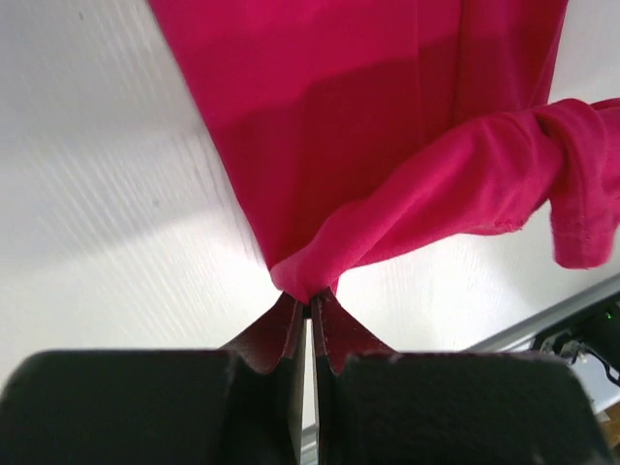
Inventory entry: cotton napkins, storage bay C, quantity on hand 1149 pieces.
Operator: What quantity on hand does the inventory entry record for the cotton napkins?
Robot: The inventory entry records 1149 pieces on hand.
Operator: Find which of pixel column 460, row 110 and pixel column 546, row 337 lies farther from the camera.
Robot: pixel column 546, row 337
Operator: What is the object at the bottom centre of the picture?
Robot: It is a gripper with dark jaws.
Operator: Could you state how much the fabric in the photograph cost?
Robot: The price of the fabric cannot be determined from the photograph.
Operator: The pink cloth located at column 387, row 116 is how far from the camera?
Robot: around 8.0 inches
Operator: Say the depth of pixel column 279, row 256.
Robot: around 8.9 inches
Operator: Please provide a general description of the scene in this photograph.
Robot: A gripper with dark jaws is positioned over a pale surface and appears to be pinching a piece of bright pinkish-red fabric. Part of the fabric lies flat while another part is folded and raised. Some dark items are partly visible beyond the edge of the surface at the lower right.
